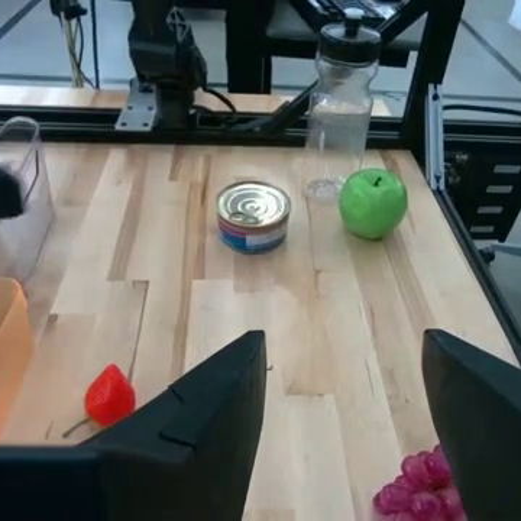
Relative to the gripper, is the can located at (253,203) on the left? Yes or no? yes
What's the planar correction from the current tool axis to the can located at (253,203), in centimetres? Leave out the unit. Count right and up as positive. -7.0, -6.1
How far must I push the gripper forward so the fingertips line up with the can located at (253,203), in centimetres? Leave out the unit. 42.8
